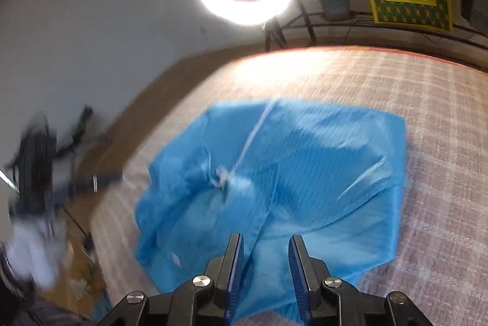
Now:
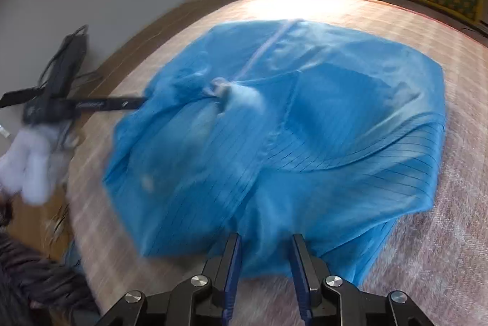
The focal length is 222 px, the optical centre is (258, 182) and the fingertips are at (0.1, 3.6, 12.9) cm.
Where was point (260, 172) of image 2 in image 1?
[255, 244]
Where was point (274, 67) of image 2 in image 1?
[261, 155]
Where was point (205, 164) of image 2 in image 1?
[216, 244]
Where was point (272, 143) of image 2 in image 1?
[262, 223]
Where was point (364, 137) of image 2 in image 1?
[336, 202]
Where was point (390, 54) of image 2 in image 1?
[356, 121]
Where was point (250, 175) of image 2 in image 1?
[248, 249]
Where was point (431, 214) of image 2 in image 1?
[394, 263]
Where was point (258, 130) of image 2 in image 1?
[252, 214]
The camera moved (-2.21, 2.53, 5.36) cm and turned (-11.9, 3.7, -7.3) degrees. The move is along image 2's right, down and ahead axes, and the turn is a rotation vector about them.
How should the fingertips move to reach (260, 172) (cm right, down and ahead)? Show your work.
Same point in image 1: (255, 244)
Lens distortion: too large to triangulate
Depth by eye ≈ 13.8 cm
Right of the camera = (x - centre x) * depth / focal length = (260 - 258) * 13.8 / 222 = 0.1 cm
Down from the camera = (y - centre y) * depth / focal length = (172 - 182) * 13.8 / 222 = -0.6 cm
From the fingertips = (right, down, depth) - fingertips = (0.1, -0.6, 13.8) - (0.1, 3.6, 12.9) = (0.0, -4.2, 0.9) cm
Between the fingers? no
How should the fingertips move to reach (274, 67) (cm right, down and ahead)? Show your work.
Same point in image 1: (261, 155)
Lens distortion: too large to triangulate
Depth by eye ≈ 18.6 cm
Right of the camera ≈ 1.5 cm
Down from the camera ≈ -10.7 cm
From the fingertips = (right, down, depth) - fingertips = (1.5, -10.7, 18.6) - (0.1, 3.6, 12.9) = (1.4, -14.3, 5.7) cm
Between the fingers? no
